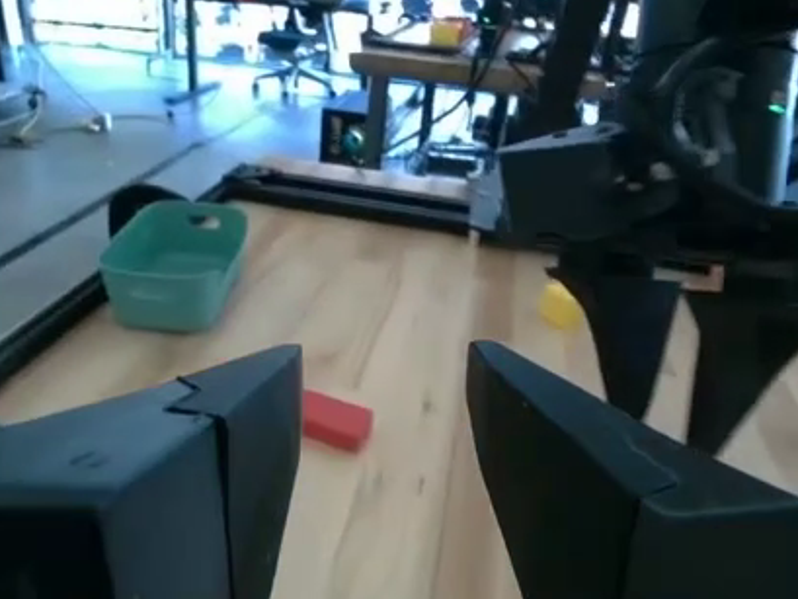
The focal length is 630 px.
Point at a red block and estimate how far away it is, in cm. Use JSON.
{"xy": [338, 420], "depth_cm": 42.9}
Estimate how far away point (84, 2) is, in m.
4.867
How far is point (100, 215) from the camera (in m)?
2.821
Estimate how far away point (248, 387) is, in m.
0.082
